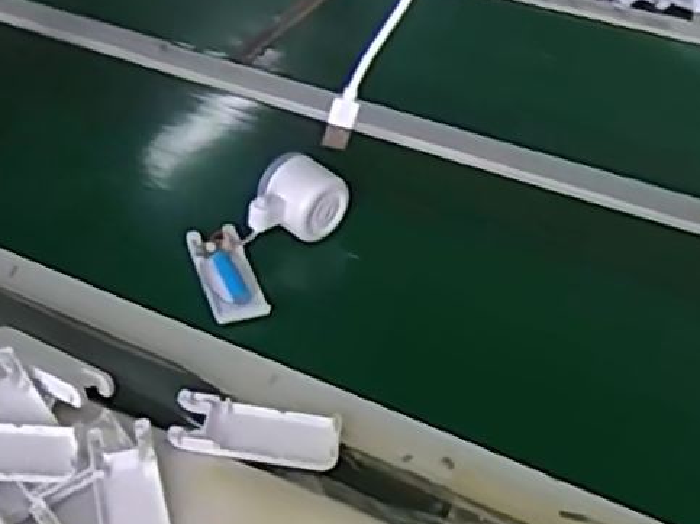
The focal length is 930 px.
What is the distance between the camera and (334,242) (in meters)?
0.754

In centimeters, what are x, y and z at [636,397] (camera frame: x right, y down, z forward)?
(25.3, 11.9, 82.9)

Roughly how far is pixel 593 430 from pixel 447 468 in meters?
0.297

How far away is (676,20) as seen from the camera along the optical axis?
3.479 ft

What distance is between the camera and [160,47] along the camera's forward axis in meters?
0.944

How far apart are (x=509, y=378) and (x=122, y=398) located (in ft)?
1.181

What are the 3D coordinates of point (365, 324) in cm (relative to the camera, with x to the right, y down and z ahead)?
(1.3, 5.3, 78.1)

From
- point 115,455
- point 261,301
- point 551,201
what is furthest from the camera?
point 551,201

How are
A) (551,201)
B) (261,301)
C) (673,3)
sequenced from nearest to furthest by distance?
(261,301), (551,201), (673,3)

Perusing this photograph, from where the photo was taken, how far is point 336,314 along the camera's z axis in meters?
0.768

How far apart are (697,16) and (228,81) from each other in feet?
1.749

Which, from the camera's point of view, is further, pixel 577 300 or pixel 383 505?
pixel 577 300

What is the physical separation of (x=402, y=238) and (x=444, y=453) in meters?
0.236

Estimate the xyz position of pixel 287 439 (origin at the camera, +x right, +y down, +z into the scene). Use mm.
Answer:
(-39, 111, 576)

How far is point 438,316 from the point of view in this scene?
2.638 feet

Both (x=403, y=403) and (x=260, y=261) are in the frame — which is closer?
(x=260, y=261)

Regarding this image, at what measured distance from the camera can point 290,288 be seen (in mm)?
745

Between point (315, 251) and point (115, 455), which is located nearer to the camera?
point (115, 455)

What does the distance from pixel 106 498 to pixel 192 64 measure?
1.892 ft

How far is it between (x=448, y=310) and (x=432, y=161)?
0.430 ft

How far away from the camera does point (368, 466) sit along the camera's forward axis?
1.889 feet

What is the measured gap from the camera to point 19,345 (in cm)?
59.7

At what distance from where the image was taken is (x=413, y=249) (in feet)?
2.567
